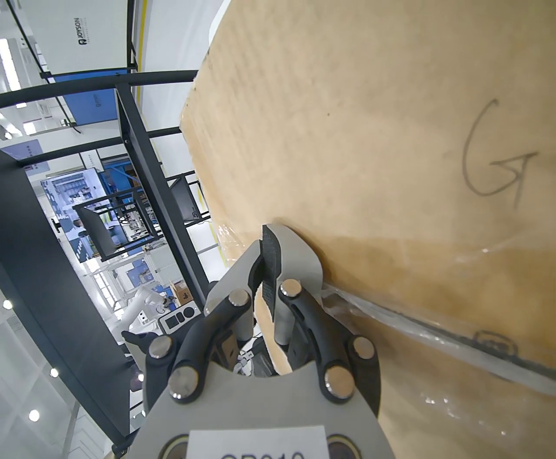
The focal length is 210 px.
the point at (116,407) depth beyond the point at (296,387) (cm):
46.3
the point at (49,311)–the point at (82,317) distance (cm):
16.7
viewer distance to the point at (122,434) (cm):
48.0
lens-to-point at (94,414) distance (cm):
43.5
